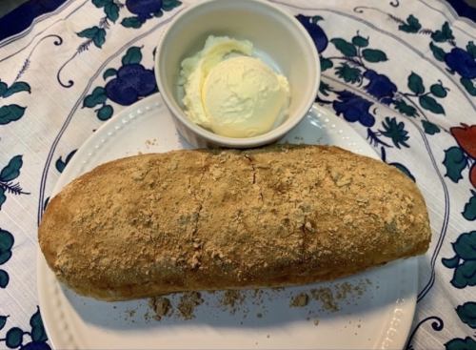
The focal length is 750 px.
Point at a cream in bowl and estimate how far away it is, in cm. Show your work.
Position in the image: (232, 90)
Endpoints: (182, 61), (285, 117)
Apparent size = √((285 − 182)² + (117 − 61)²) = 117 px
Actual size ≈ 6.4 cm
Depth = focal length × actual size / apparent size = 750 × 6.4 / 117 = 41.0 cm
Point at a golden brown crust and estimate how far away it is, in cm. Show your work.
Position in the image: (230, 220)
Endpoints: (39, 235), (425, 206)
Apparent size = √((425 − 39)² + (235 − 206)²) = 387 px
Actual size ≈ 18.9 cm
Depth = focal length × actual size / apparent size = 750 × 18.9 / 387 = 36.6 cm
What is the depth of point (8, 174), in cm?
43.3
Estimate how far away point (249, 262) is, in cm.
36.5
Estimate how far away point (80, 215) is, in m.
0.364
